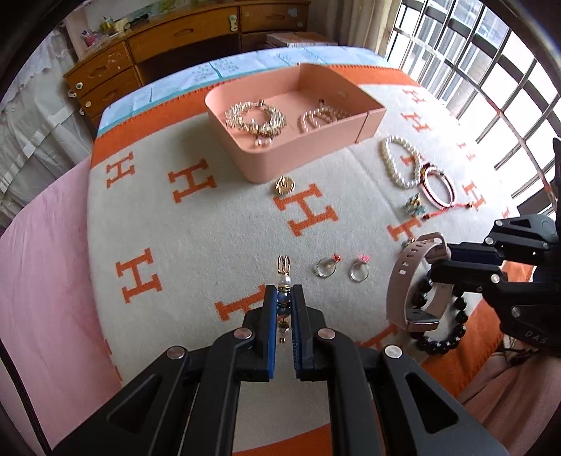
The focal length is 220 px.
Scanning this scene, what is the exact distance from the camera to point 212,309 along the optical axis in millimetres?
163

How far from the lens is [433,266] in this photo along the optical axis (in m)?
0.116

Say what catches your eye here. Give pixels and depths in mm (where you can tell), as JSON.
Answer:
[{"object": "red cord bracelet", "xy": [437, 186]}, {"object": "pink watch", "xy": [407, 281], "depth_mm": 101}, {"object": "pearl bracelet", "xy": [400, 165]}, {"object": "pink tray", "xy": [266, 165], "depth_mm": 179}, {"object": "gold pendant", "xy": [284, 185], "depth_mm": 199}]

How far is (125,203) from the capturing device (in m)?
0.193

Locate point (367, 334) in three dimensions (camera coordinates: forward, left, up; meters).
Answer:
(0.159, -0.076, -0.082)

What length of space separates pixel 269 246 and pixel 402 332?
0.146 meters

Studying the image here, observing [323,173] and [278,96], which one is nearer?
[323,173]

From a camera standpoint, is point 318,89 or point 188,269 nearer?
point 188,269

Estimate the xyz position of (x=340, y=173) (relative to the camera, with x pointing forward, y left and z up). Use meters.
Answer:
(0.212, -0.065, 0.067)

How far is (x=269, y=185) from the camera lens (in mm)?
203

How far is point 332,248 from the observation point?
0.184 m

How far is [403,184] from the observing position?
0.207 meters

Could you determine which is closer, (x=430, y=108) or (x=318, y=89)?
(x=318, y=89)

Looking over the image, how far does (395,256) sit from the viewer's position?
0.600 ft

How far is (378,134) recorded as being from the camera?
0.783 feet

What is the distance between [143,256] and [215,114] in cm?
15.2

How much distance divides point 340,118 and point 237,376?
0.282m

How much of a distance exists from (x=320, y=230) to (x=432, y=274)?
0.338ft
